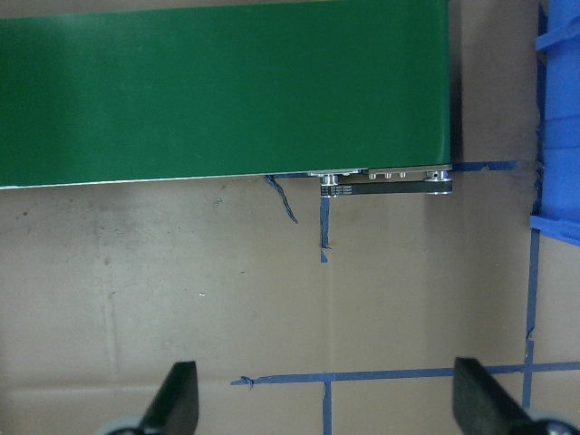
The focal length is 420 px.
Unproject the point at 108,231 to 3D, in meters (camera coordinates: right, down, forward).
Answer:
(-0.202, 0.015, 0.465)

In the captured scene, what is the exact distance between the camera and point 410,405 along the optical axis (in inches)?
19.60

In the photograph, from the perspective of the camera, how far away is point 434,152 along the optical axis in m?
0.39

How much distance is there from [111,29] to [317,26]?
7.20 inches

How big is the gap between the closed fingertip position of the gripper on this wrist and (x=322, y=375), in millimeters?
355

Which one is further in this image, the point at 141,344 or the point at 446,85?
the point at 141,344

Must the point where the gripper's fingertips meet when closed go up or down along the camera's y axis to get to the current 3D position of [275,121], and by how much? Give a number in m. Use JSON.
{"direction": "up", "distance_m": 0.145}

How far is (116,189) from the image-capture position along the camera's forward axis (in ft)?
1.51

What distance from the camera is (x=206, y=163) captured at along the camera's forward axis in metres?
0.39

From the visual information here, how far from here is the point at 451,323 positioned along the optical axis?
486 mm

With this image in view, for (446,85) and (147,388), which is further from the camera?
(147,388)

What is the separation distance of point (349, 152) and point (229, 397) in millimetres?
316

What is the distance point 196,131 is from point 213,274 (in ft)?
0.55

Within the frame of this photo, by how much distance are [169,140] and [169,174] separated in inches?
1.20

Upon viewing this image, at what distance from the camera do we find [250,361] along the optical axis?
0.49 meters

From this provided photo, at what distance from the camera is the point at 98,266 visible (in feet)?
1.54

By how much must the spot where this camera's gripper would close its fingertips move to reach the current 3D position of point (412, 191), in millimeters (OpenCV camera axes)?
(102, -82, 237)

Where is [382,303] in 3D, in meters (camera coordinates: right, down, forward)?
(0.104, 0.098, 0.481)

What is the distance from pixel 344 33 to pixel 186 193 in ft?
0.75

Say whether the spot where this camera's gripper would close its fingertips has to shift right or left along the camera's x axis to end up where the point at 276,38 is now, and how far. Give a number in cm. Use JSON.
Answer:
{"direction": "left", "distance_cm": 2.5}

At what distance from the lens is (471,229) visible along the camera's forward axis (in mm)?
472

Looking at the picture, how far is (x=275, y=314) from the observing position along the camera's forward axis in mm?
481

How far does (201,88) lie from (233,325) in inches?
10.28

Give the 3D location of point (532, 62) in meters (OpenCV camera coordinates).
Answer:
(0.258, -0.166, 0.450)

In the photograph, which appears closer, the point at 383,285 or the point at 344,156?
the point at 344,156
